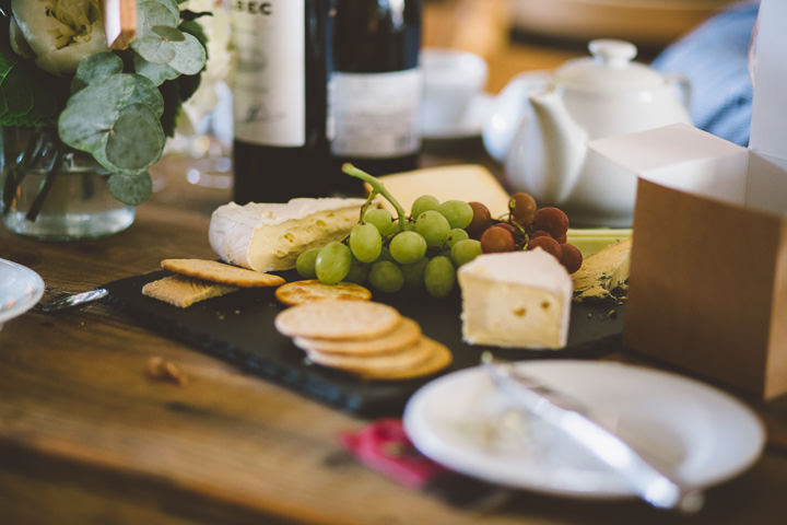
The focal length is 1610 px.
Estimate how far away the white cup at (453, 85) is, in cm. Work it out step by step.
Endpoints: (453, 50), (453, 131)
Physical size: about 6.7 cm
Size in pixels = 131 - 50 = 81 px
Distance from the camera = focal length * physical size / size in pixels = 1610 * 6.7 / 81 = 133.2 cm
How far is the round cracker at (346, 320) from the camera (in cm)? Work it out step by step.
Endpoints: (274, 320), (401, 320)
Physical size: about 6.7 cm
Size in pixels = 401 - 274 = 127 px
Distance from the camera = focal length * physical size / size in pixels = 1610 * 6.7 / 127 = 84.9 cm
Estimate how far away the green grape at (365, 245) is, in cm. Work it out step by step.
Endpoints: (365, 223), (365, 263)
Physical size: about 2.3 cm
Size in pixels = 263 - 223 = 40 px
Distance from the camera = focal length * physical size / size in pixels = 1610 * 2.3 / 40 = 92.6 cm
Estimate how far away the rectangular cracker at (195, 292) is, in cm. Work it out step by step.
Endpoints: (141, 292), (237, 288)
Physical size: about 5.5 cm
Size in pixels = sqrt((237 - 141)^2 + (292 - 288)^2) = 96 px
Distance from the camera = focal length * physical size / size in pixels = 1610 * 5.5 / 96 = 92.2 cm
